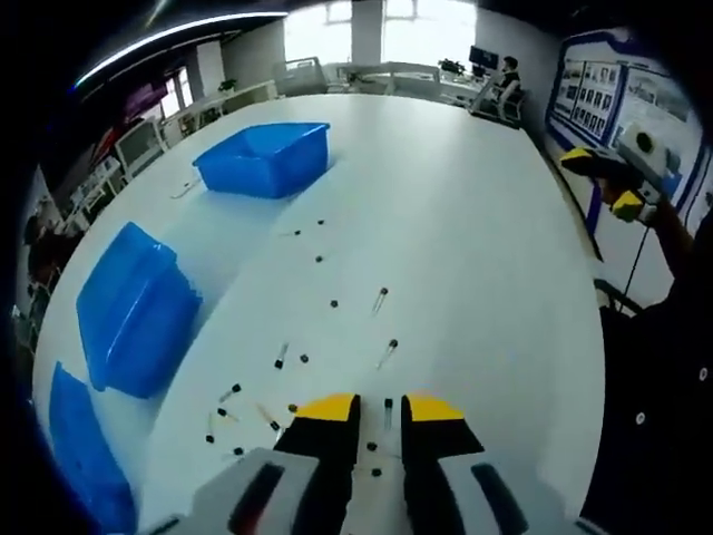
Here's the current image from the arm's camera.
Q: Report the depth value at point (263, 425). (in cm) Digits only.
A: 11.0
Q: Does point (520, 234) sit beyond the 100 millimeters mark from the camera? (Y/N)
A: Y.
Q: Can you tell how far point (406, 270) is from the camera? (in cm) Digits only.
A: 17.3
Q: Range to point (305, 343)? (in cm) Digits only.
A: 14.0
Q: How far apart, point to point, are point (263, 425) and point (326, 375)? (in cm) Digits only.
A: 5.1
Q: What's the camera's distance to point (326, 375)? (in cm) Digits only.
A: 12.9
